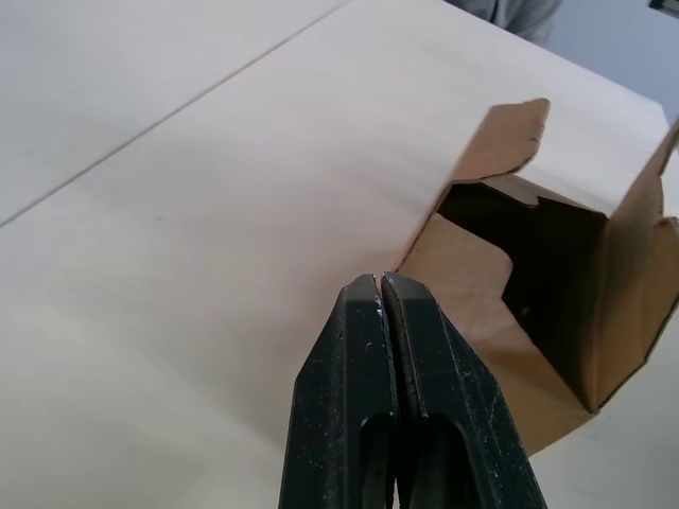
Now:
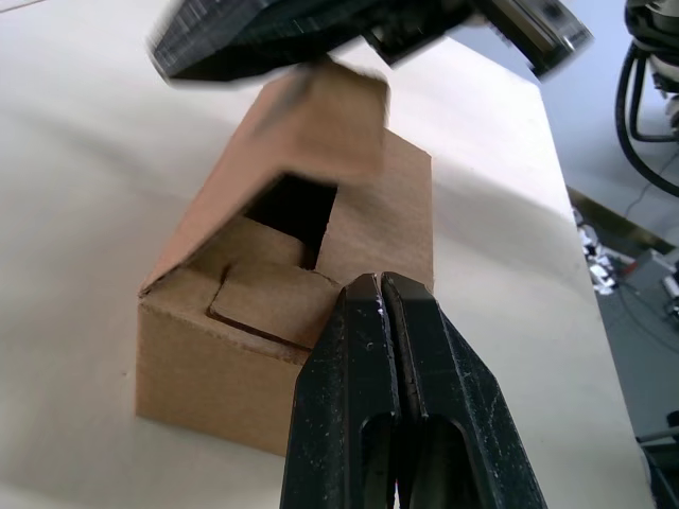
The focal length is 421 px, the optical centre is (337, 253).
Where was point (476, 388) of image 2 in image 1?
on the gripper
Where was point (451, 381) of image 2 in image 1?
on the gripper
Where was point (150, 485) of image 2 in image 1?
hidden
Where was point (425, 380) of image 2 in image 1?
on the gripper
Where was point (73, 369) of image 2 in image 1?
hidden
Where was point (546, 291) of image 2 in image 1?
out of view
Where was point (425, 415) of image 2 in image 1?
on the gripper
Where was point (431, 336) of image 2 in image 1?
on the gripper
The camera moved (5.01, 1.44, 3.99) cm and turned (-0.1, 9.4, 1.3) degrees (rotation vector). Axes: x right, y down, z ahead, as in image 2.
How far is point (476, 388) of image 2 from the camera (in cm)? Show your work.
In image 1: it moves with the camera, so can't triangulate
Estimated depth ≈ 6.2 cm
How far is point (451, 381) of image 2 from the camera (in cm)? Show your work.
In image 1: it moves with the camera, so can't triangulate
Estimated depth ≈ 6.1 cm
